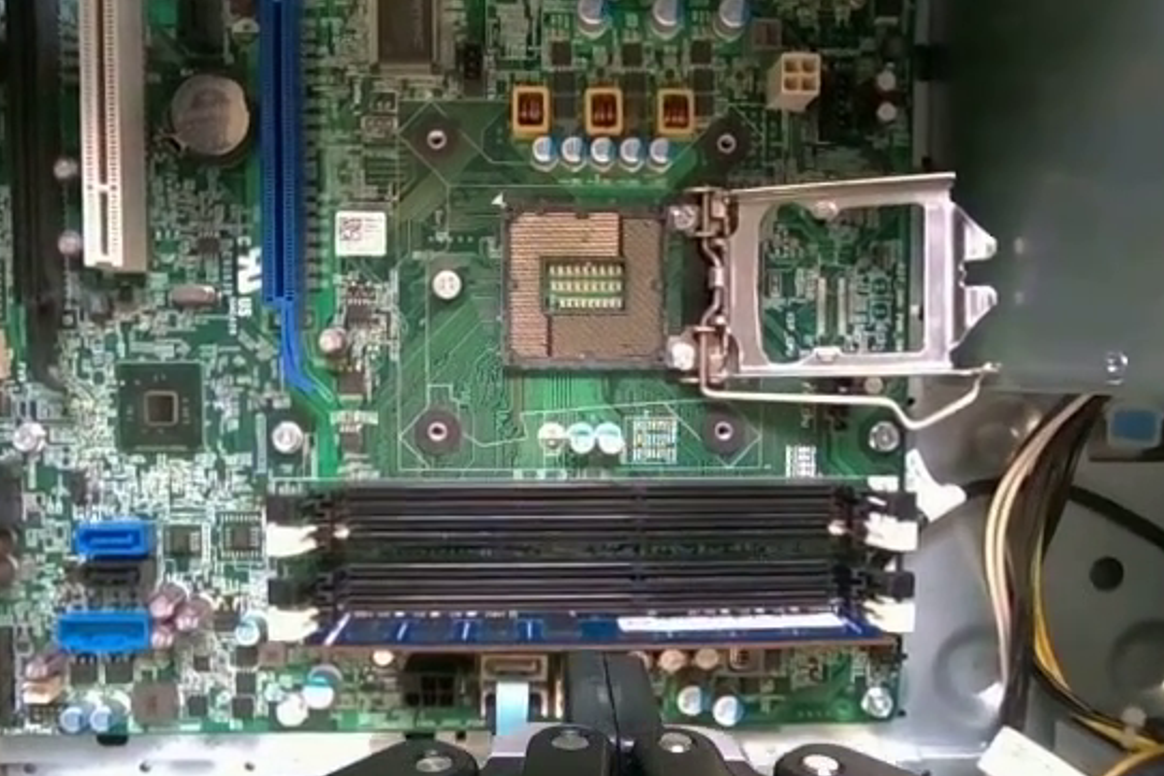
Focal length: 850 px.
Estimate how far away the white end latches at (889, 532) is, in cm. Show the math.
True span ≈ 1.2 cm
Endpoints: (865, 527), (917, 539)
Span in pixels = √((917 − 865)² + (539 − 527)²) = 53 px
Depth = focal length × true span / span in pixels = 850 × 1.2 / 53 = 19.2 cm
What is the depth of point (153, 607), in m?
0.217
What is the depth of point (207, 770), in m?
0.235
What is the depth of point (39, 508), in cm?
21.9
